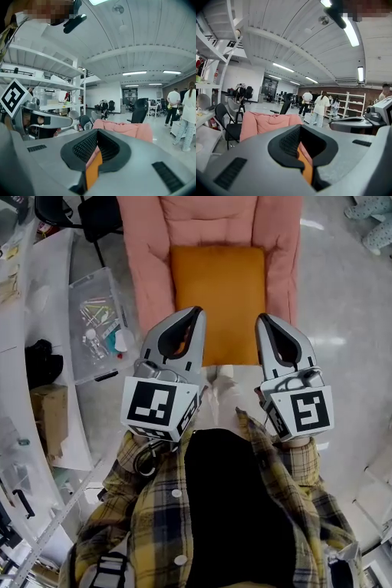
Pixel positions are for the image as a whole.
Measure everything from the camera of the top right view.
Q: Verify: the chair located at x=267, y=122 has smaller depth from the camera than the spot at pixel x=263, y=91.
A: yes
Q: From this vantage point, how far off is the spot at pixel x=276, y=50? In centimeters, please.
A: ~213.3 cm
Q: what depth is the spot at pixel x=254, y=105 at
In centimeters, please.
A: ~352.9 cm
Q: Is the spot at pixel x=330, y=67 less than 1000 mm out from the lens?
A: no
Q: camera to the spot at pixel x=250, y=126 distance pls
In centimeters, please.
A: ~42.6 cm
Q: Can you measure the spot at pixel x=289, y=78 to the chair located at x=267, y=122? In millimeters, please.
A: ~5119 mm
